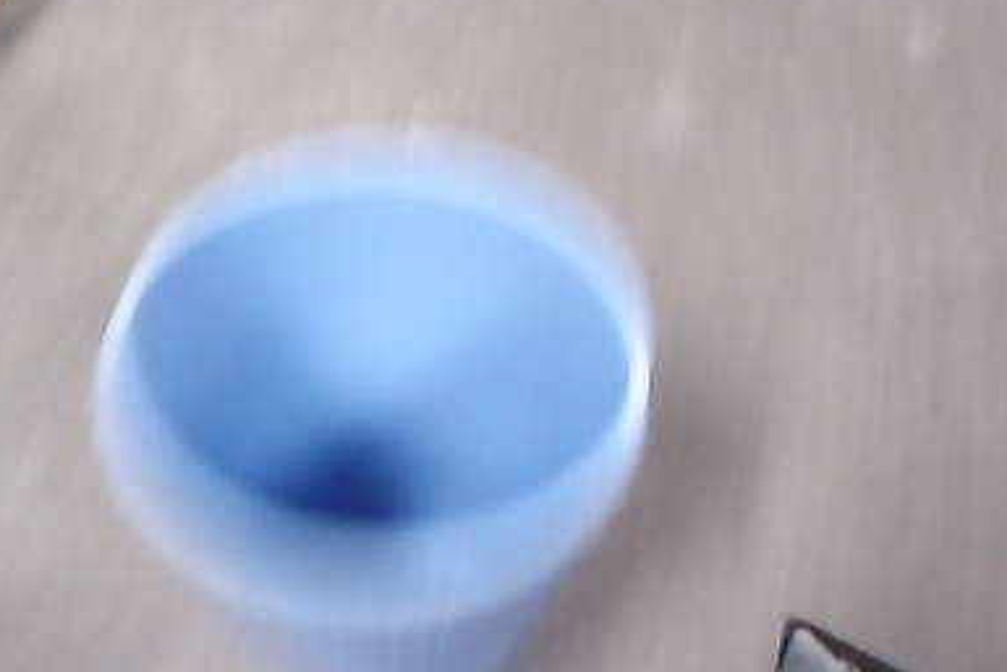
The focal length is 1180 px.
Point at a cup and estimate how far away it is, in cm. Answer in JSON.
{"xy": [377, 369], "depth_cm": 22.4}
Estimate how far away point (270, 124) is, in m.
0.352
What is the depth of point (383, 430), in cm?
24.1
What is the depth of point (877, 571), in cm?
26.5
